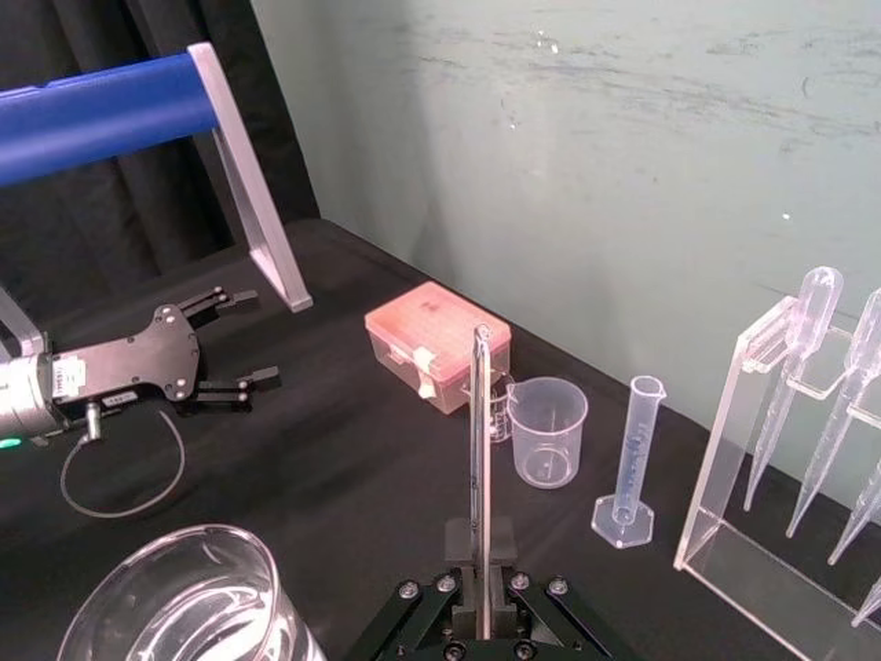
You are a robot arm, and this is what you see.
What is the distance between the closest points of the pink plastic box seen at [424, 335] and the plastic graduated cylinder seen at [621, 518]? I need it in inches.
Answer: 5.4 in
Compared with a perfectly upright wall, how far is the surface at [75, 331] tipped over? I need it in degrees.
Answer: 90 degrees
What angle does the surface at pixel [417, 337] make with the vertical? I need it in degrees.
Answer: 85 degrees
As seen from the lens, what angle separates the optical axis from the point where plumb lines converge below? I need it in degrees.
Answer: 53 degrees
